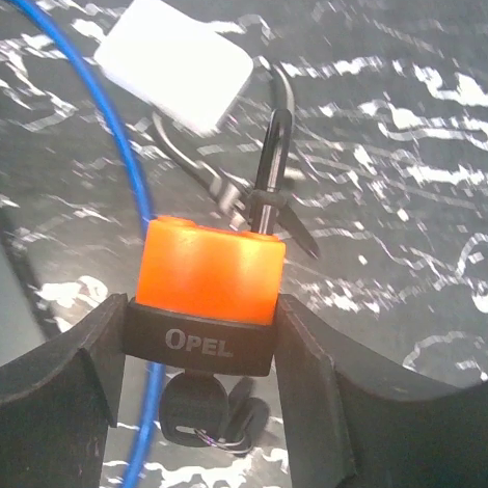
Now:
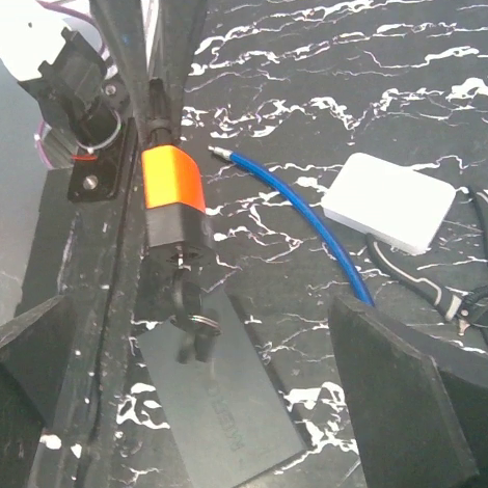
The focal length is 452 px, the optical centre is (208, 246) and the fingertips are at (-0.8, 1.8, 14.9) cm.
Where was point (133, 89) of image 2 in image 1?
out of view
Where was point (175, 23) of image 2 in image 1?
out of view
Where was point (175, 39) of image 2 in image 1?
out of view
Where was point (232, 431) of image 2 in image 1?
out of view
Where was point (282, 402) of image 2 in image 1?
[26, 300]
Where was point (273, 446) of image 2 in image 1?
[10, 349]
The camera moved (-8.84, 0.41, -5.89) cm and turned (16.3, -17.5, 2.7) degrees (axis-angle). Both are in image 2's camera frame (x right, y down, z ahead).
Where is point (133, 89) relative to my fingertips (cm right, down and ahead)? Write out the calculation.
Same point in image 1: out of view, so can't triangulate
Depth by eye: about 18.8 cm
Right of the camera = (x - centre x) * depth / focal length = (133 - 208) * 18.8 / 452 = -3.1 cm
Down from the camera = (y - centre y) * depth / focal length = (89 - 246) * 18.8 / 452 = -6.5 cm
Offset = (right, down, depth) - fingertips = (-3.1, -6.5, 18.8) - (-0.8, 1.8, 14.9) = (-2.3, -8.3, 3.9) cm
Would the fingertips close on that exact spot? no
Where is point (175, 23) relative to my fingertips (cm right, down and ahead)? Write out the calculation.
Same point in image 1: out of view, so can't triangulate
Depth by eye: about 17.9 cm
Right of the camera = (x - centre x) * depth / focal length = (175 - 208) * 17.9 / 452 = -1.3 cm
Down from the camera = (y - centre y) * depth / focal length = (23 - 246) * 17.9 / 452 = -8.8 cm
Offset = (right, down, depth) - fingertips = (-1.3, -8.8, 17.9) - (-0.8, 1.8, 14.9) = (-0.5, -10.6, 3.0) cm
Would the fingertips close on that exact spot? no
